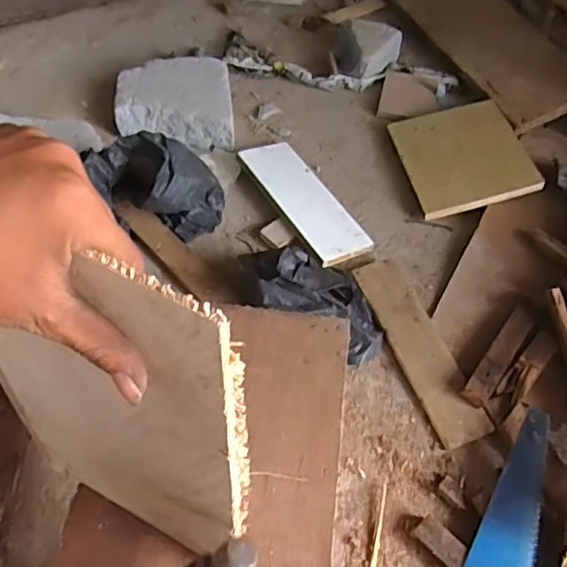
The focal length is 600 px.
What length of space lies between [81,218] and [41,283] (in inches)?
1.24

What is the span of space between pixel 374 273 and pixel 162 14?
79.4 centimetres

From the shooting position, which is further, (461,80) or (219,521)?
(461,80)

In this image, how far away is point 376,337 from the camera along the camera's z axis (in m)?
0.83

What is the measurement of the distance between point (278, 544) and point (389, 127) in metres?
0.80

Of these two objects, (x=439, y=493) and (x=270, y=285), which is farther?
(x=270, y=285)

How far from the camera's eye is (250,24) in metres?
1.28

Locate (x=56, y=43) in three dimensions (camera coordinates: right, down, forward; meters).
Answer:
(-0.465, -0.491, 1.221)

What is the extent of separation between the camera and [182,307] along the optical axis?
22.3 cm

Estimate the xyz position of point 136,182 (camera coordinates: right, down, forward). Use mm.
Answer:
(-229, -157, 927)

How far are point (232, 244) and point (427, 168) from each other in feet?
1.19

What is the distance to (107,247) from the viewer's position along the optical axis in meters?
0.24

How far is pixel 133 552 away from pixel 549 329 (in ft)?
2.06

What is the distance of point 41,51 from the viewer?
1208 mm

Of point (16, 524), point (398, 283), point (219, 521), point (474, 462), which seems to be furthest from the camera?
point (398, 283)

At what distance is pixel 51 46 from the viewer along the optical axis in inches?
47.89

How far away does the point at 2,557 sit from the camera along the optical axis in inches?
26.19

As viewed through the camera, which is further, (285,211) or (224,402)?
(285,211)

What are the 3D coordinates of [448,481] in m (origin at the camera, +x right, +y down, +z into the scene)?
(0.205, 0.246, 0.739)

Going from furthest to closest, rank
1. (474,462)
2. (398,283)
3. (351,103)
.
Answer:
(351,103)
(398,283)
(474,462)

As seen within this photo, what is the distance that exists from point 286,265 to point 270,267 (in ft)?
0.07

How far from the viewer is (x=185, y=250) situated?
919mm

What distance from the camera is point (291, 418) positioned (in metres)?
0.56
